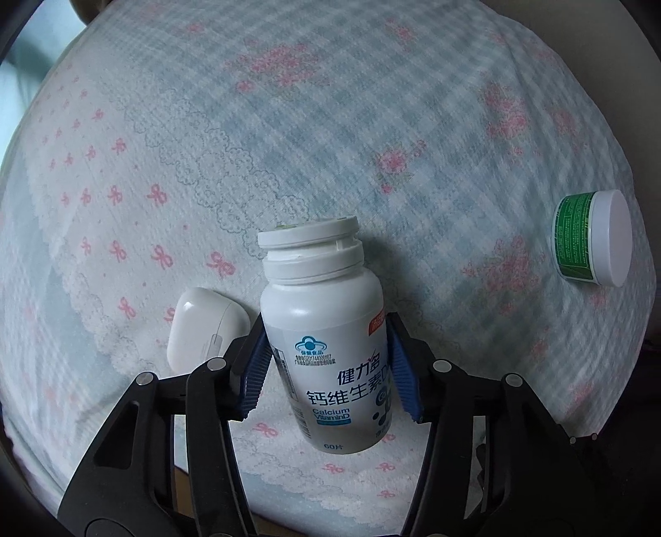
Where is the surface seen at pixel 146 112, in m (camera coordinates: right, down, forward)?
(-0.144, -0.113, 0.135)

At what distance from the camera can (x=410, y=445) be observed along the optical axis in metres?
0.130

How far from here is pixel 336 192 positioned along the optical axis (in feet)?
0.436

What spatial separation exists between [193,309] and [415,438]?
161 millimetres

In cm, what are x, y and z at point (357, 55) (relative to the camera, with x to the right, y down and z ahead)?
(1.8, -14.0, 13.6)

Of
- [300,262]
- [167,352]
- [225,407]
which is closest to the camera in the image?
[225,407]

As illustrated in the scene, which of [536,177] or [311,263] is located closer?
[311,263]

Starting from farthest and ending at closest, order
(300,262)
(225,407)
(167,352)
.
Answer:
(167,352) > (300,262) > (225,407)

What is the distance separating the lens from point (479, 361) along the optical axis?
130 millimetres

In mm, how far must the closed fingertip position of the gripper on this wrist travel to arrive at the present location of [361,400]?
47

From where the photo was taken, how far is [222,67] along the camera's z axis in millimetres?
137

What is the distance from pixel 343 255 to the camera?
0.090 m

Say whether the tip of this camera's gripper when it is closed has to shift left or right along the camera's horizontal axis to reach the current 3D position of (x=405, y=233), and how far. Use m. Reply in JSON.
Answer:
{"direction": "right", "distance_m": 0.040}

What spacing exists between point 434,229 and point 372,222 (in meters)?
0.036

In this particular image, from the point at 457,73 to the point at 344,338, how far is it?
0.634 feet

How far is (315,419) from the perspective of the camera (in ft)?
0.304

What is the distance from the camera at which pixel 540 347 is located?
0.128 metres

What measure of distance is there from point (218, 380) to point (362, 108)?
0.510ft

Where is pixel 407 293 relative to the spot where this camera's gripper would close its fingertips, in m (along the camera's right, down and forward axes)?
(0.041, -0.015, 0.001)

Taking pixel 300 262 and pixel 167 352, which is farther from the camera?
pixel 167 352

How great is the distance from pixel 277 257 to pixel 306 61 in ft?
0.464

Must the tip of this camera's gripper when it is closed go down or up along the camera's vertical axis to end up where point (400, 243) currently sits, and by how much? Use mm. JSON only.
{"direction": "up", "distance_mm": 42}

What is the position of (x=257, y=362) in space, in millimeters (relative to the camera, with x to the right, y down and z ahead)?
(-29, 41, 90)

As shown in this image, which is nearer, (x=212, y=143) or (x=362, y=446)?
(x=362, y=446)

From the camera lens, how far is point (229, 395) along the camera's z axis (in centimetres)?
7.0

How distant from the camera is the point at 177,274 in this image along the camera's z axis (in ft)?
0.433

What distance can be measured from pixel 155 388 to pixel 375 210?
5.05 inches
